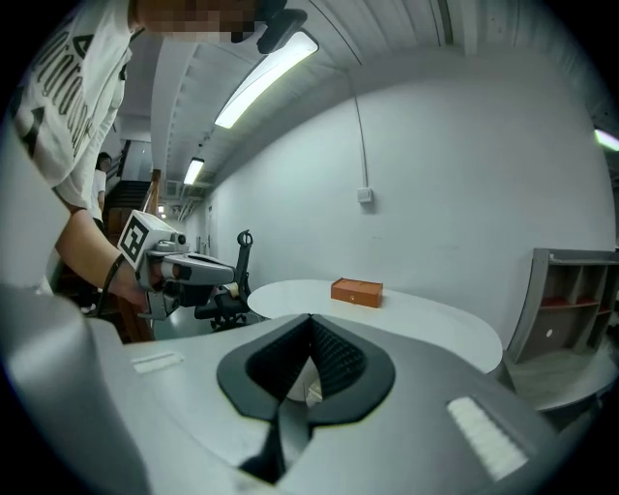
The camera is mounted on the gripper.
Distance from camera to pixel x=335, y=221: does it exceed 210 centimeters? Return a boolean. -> False
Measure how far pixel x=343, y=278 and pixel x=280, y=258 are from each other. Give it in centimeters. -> ~80.1 centimeters
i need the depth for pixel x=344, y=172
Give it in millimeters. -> ~959 millimeters
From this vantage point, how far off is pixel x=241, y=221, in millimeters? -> ~2029 millimeters
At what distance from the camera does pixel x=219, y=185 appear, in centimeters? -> ~272.9 centimeters
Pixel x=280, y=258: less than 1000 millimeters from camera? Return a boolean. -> False
